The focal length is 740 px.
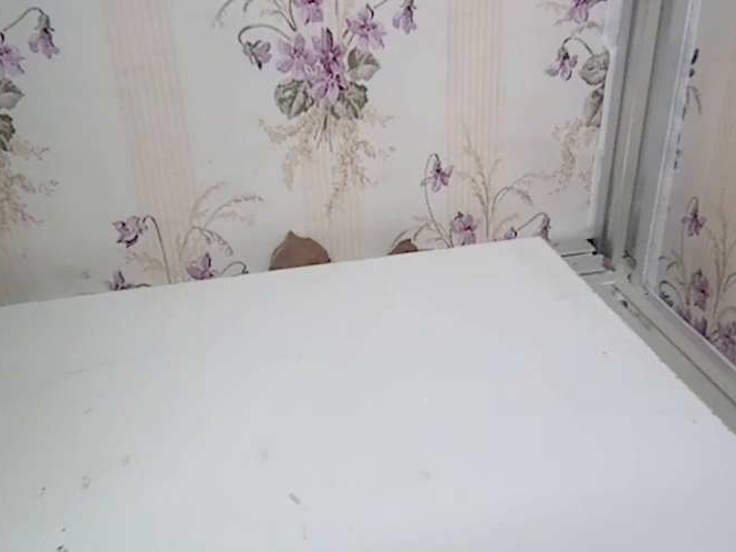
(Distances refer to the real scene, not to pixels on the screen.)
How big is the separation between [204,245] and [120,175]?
0.07 metres

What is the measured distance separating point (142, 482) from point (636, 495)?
215mm

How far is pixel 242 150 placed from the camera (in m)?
0.51

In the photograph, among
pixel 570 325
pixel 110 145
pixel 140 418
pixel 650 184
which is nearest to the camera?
pixel 140 418

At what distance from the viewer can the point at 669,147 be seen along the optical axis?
1.731 ft

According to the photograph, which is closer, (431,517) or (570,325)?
(431,517)

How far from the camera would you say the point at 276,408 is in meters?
0.37

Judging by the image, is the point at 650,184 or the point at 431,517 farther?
the point at 650,184

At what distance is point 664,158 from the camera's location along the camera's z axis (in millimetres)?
531

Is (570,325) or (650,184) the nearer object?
(570,325)

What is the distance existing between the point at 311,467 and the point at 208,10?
0.28 metres

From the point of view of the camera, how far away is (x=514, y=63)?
52.5cm

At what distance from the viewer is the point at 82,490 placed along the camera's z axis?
323mm

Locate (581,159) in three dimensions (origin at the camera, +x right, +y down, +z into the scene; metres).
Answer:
(0.162, -0.080, 0.565)

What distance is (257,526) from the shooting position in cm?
30.2

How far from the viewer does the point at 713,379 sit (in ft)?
1.44

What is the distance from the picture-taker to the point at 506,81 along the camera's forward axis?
530mm

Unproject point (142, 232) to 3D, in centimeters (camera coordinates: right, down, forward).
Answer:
(-15.2, -2.5, 51.4)

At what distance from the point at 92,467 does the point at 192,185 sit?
0.22 metres

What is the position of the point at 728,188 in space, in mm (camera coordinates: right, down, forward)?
(232, -51, 476)

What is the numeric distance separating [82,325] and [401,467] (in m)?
0.23

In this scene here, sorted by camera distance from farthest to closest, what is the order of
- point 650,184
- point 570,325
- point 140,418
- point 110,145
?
1. point 650,184
2. point 110,145
3. point 570,325
4. point 140,418

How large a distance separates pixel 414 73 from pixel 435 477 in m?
0.28
